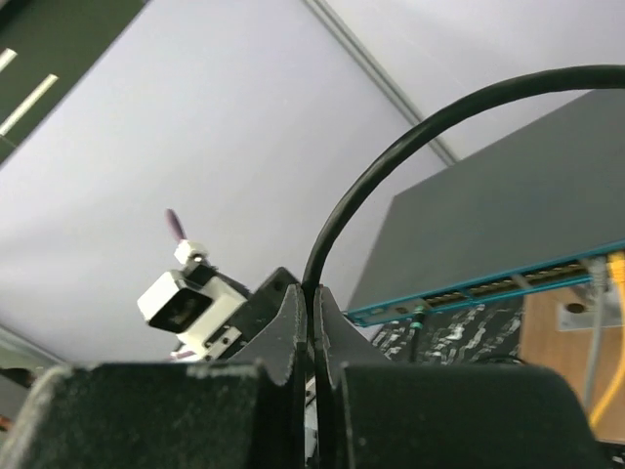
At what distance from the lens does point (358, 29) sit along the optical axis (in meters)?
0.902

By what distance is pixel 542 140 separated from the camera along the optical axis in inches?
20.42

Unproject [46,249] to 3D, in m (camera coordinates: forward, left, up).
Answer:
(0.849, 0.606, -0.025)

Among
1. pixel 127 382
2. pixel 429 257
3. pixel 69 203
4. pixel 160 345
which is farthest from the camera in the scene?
pixel 160 345

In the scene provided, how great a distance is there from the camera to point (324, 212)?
3.306ft

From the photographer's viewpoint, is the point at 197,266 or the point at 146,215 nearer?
the point at 197,266

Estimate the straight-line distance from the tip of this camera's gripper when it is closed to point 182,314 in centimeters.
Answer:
18.6

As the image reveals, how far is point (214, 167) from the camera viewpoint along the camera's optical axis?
3.004 feet

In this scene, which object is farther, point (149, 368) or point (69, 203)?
point (69, 203)

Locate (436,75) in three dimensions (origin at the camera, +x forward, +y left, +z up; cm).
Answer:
(84.5, -26.6, 36.2)

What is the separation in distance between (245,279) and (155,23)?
0.622 metres

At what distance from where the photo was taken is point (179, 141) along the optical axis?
88.7 cm

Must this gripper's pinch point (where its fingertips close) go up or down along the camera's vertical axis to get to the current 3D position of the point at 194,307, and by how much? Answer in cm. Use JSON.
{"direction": "down", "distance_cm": 3.5}

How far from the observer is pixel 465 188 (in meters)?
0.592

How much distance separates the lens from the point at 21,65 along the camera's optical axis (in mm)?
2179

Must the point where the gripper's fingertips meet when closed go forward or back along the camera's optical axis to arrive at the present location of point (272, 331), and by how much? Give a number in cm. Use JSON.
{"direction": "back", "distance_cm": 5.6}

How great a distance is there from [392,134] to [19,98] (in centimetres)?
232.1

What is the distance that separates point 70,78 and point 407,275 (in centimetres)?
253.1

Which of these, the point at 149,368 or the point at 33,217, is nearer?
the point at 149,368

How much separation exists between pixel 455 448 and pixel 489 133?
975 millimetres

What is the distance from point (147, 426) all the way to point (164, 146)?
943mm

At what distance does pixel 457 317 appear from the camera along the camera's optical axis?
0.869 metres

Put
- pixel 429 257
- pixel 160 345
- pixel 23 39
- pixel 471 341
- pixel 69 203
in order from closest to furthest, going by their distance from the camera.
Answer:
pixel 429 257
pixel 471 341
pixel 69 203
pixel 160 345
pixel 23 39

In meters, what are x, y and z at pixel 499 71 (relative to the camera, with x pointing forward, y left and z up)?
(0.710, -0.343, 0.312)

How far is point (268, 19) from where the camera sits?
2.938 ft

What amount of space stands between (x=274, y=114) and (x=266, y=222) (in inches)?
10.43

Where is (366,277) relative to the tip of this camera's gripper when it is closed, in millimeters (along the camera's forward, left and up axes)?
(496, -86, -45)
